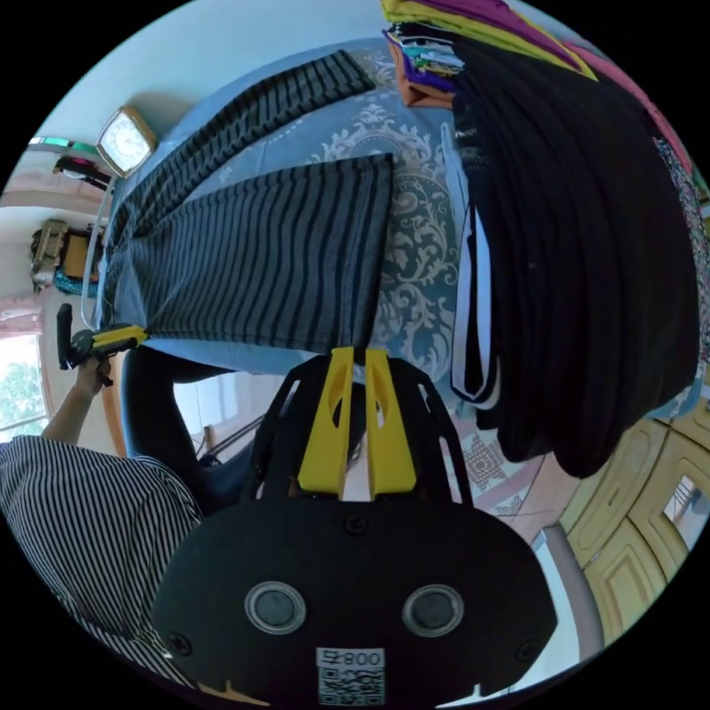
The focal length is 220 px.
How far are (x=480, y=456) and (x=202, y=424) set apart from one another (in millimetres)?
1678

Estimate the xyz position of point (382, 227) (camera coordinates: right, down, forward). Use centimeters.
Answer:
(3.1, -14.9, 23.0)

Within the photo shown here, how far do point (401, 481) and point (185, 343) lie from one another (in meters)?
0.463

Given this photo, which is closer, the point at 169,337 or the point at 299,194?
the point at 299,194

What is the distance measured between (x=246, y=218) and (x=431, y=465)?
15.47 inches

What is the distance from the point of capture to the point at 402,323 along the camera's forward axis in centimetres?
25.5

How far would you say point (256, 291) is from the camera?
28.4cm

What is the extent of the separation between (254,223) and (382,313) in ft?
0.798

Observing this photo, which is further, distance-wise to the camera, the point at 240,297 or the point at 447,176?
the point at 240,297

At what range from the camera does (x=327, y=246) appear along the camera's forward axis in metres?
0.256

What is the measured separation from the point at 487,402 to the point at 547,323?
76 mm

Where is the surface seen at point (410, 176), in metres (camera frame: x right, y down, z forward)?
(0.075, -0.246, 0.236)

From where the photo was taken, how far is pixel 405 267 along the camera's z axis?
0.821 ft

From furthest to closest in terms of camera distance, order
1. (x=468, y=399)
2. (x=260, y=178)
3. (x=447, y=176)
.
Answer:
(x=260, y=178), (x=447, y=176), (x=468, y=399)

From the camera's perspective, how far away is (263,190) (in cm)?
27.7

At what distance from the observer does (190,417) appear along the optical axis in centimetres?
131.6

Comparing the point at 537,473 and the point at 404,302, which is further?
the point at 537,473

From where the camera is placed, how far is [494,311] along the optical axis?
0.143 meters

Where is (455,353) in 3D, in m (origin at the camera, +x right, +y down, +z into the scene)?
(0.092, -0.002, 0.188)

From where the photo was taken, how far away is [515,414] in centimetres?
13.8

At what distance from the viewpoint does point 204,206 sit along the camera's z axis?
31.1 centimetres

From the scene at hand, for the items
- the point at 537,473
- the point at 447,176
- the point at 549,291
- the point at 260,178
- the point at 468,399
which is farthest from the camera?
the point at 537,473
